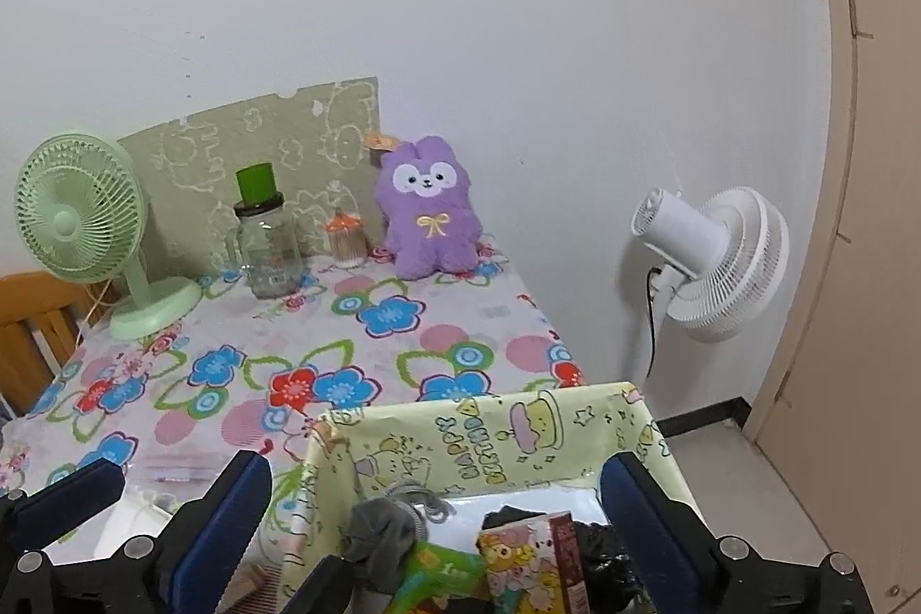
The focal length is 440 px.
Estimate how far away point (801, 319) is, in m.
0.86
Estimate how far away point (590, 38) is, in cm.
56.4
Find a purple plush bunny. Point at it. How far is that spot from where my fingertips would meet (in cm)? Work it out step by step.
Where the fingertips would meet: at (438, 456), depth ≈ 12.9 cm
Purple plush bunny: at (424, 185), depth ≈ 57.9 cm
Forward = object depth − fingertip depth = 57.9 − 12.9 = 45.0 cm
Right of the fingertips ≈ -1.5 cm
Down from the fingertips ≈ -24.6 cm
Straight-line distance = √(forward² + right² + down²) = √(45.0² + (-1.5)² + (-24.6)²) = 51.3 cm
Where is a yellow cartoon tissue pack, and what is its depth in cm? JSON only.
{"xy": [534, 567], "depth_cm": 19.3}
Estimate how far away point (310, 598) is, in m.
0.09
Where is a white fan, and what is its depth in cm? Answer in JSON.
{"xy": [726, 248], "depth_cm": 57.6}
